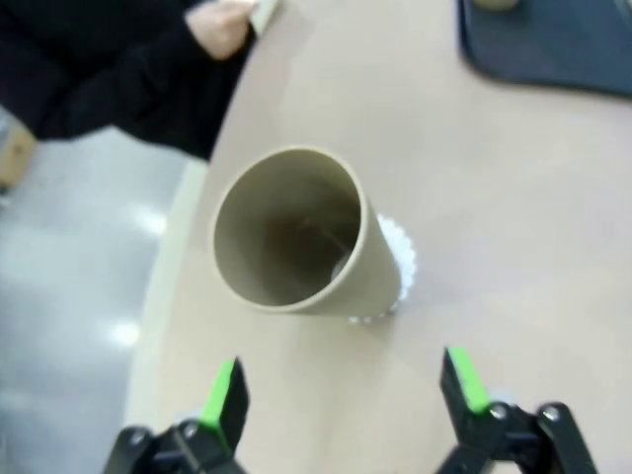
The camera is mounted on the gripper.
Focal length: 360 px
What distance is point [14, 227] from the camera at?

It's roughly 1.987 m from the lens.

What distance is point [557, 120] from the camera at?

It's roughly 0.281 m from the lens.

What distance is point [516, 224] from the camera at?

It's roughly 0.276 m from the lens.

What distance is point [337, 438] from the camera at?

It's roughly 0.287 m from the lens.

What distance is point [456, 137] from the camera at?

It's roughly 0.318 m from the lens.

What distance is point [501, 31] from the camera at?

It's roughly 0.328 m from the lens.

